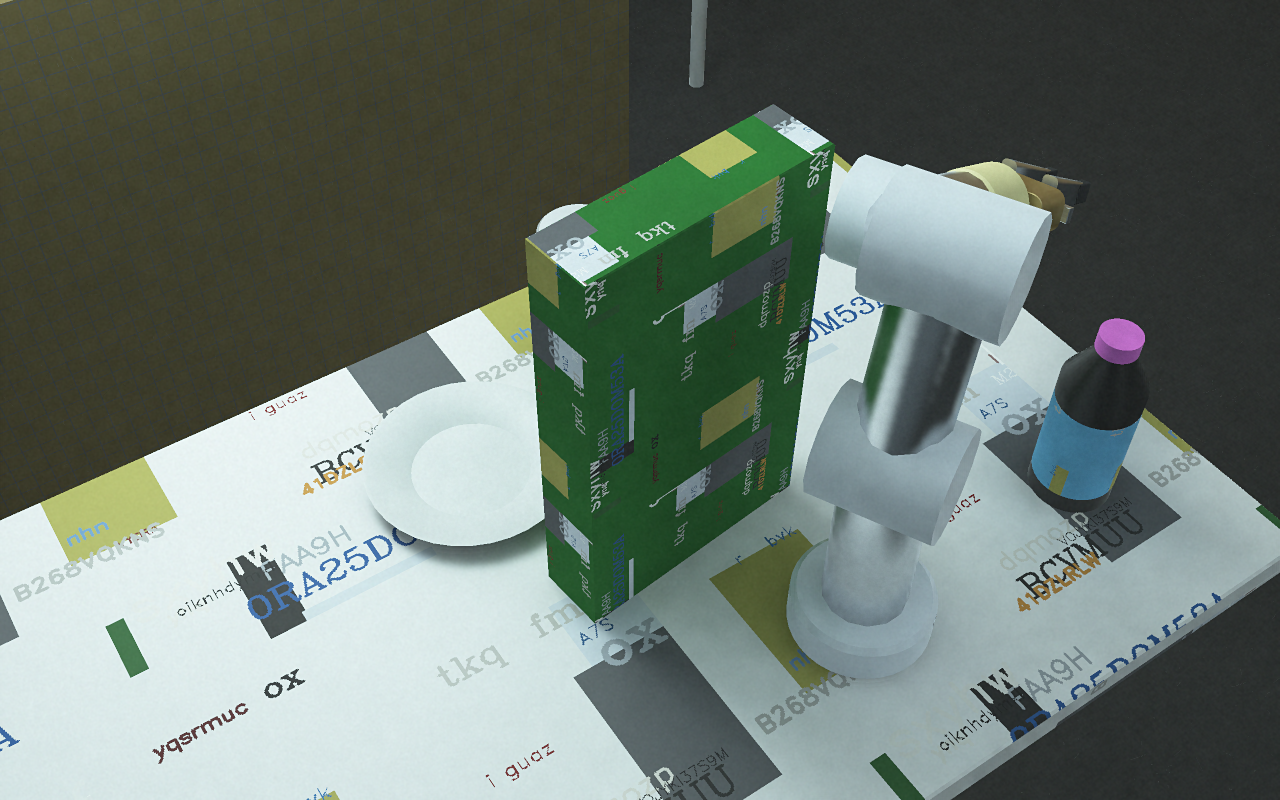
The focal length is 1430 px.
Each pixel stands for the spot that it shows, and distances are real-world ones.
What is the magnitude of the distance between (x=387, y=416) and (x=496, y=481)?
102mm

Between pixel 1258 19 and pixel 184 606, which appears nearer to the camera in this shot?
pixel 184 606

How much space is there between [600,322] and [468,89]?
80.3 cm

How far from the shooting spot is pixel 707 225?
78.6 cm

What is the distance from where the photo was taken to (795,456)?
107.9cm

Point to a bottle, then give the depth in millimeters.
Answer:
(1091, 420), 973 millimeters

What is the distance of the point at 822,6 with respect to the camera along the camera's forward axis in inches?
115.05

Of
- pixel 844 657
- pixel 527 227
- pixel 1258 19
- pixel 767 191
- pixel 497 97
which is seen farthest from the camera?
pixel 1258 19

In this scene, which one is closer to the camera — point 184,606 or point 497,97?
point 184,606

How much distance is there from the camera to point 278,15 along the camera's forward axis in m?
1.319

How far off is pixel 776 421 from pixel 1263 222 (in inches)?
71.78

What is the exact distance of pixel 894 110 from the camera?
2689 mm

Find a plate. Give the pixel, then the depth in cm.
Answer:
(458, 464), 106.6 cm

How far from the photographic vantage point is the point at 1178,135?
2644 millimetres

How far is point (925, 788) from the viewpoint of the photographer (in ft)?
2.946

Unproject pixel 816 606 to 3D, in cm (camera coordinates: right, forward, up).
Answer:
(11.7, 94.7, -13.7)

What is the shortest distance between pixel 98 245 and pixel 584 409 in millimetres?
747

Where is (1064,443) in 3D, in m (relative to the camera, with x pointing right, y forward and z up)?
(0.297, 1.002, -0.030)

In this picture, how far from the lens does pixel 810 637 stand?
94.1 cm
